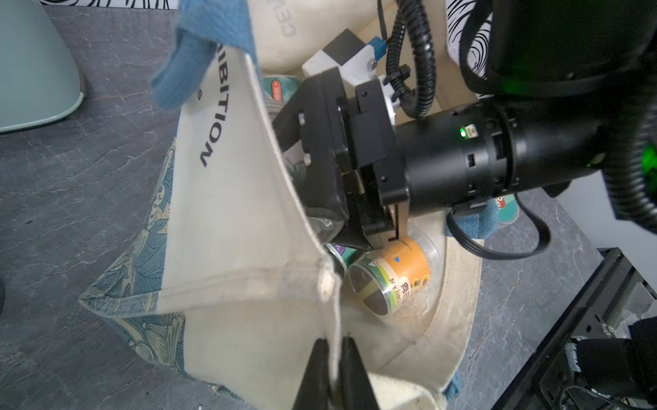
(1) the camera and the spot at (179, 83) more than 24 centimetres apart?
Solution: No
(2) Estimate the depth separation of the spot at (126, 341) relative to the spot at (603, 121).
Solution: About 9.9 centimetres
(3) quick q: the spot at (604, 9) farther from cam than the spot at (55, 55)?
Solution: No
(4) what is distance of the spot at (495, 158) to the camera
Solution: About 12.5 centimetres
(5) Taking depth into account, what's the distance between the spot at (126, 341) and the spot at (69, 192)?
Solution: About 16.1 centimetres
(6) How far away from the viewer does the spot at (69, 192) sit?
Solution: About 25.8 centimetres
